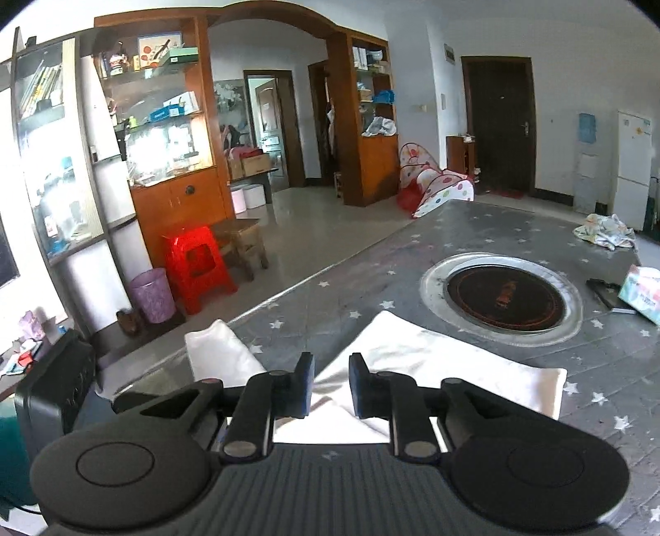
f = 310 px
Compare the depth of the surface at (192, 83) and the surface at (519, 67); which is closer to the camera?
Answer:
the surface at (192, 83)
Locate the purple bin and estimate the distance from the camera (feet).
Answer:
(153, 295), 5.1 ft
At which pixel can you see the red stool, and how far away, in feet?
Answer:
(198, 264), 6.0 ft
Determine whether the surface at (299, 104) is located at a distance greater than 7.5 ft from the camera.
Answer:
yes
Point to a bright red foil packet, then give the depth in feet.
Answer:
no bright red foil packet visible
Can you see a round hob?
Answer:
yes
